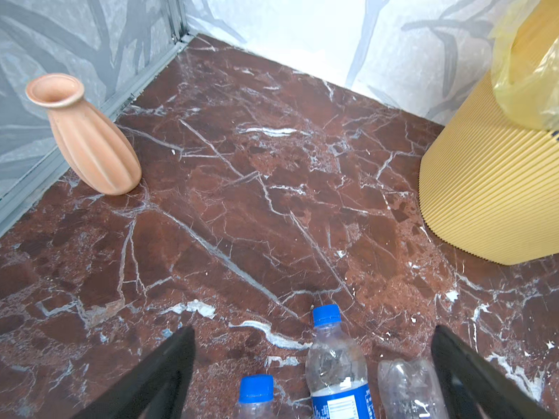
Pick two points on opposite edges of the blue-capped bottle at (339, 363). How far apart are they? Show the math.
True span: about 5.9 cm
Opposite edges: (305, 369), (364, 359)
Span in the image = sqrt((364 - 305)^2 + (369 - 359)^2) = 60 px
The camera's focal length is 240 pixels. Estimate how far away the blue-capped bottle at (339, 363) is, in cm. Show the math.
Depth = focal length * true span / span in the image = 240 * 5.9 / 60 = 23.6 cm
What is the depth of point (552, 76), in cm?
19.3
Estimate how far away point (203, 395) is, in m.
0.232
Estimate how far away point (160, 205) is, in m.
0.310
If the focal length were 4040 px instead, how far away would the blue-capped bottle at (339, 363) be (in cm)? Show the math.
Depth = focal length * true span / span in the image = 4040 * 5.9 / 60 = 397.3 cm
